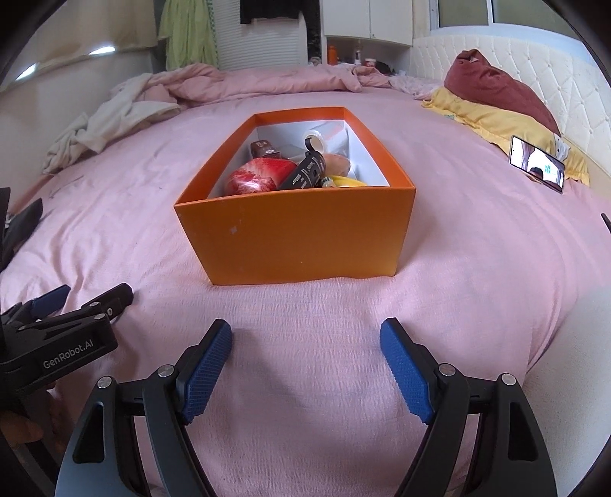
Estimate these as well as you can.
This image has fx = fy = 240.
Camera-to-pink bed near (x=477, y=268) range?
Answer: The pink bed near (x=477, y=268) appears at a camera distance of 14.6 centimeters.
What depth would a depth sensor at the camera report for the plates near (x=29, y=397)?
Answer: I don't see any plates in this image.
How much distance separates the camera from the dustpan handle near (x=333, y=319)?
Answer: I can't see the dustpan handle here.
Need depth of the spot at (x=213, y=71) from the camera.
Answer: Relative to the camera, the spot at (x=213, y=71) sits at a depth of 93.9 centimeters.
